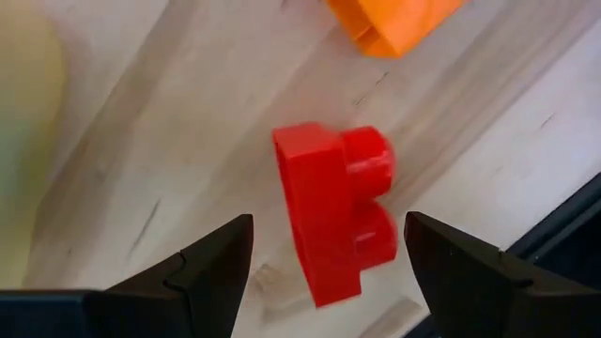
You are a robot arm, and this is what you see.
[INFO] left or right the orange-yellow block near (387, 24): Right.
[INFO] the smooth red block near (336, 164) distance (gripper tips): 1.1 in.
